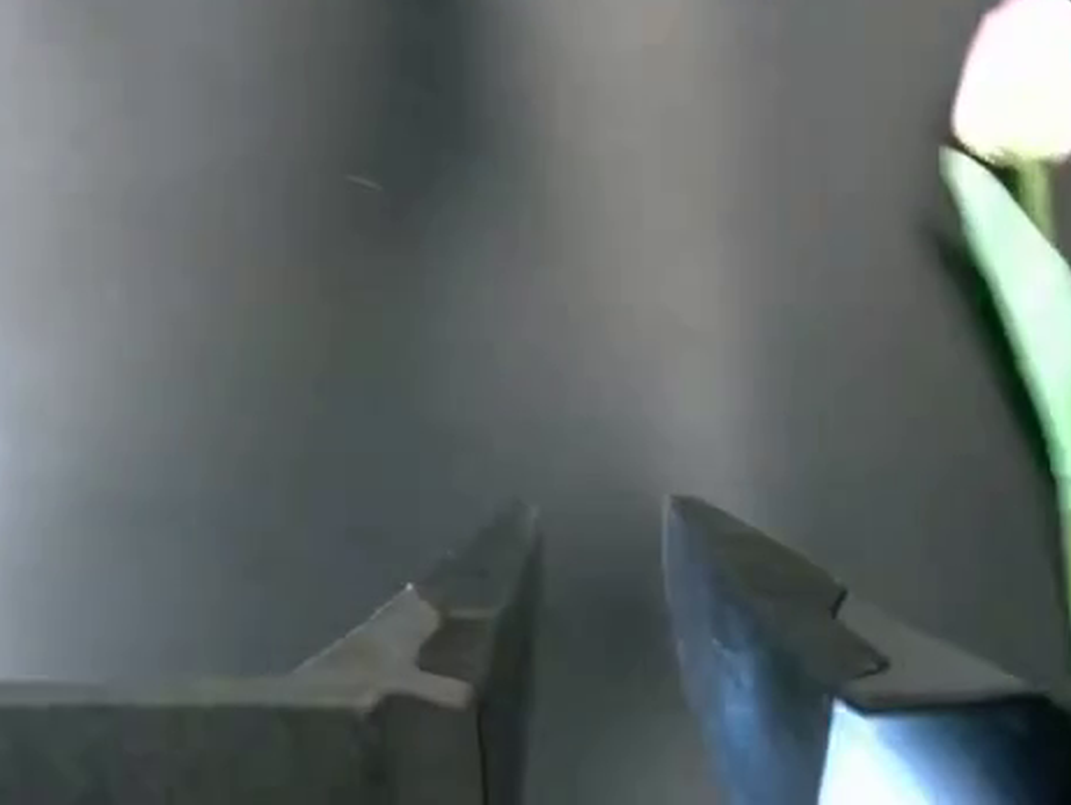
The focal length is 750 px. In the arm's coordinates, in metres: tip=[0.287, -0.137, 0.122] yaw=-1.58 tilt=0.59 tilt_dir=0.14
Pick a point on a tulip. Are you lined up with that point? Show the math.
Tulip: at (1032, 75)
Spot straight below the gripper: (615, 549)
Gap right in the image ≈ 0.129 m
Gap up in the image ≈ 0.137 m
Image right, in the arm's axes = (cos(yaw), sin(yaw)) = (cos(-1.58), sin(-1.58)) = (-0.009, -1.000)
Image up, in the arm's axes = (-sin(yaw), cos(yaw)) = (1.000, -0.009)
Move = gap right × image right + gap up × image up = 0.129 × (-0.009, -1.000) + 0.137 × (1.000, -0.009) = (0.136, -0.130) m
Goal = tip + move = (0.287, -0.137) + (0.136, -0.130) = (0.423, -0.267) m
Length of the move = √(0.136² + (-0.130)²) = 0.188 m
Lined up (within 0.02 m)? 0.188 ≥ 0.02, so no
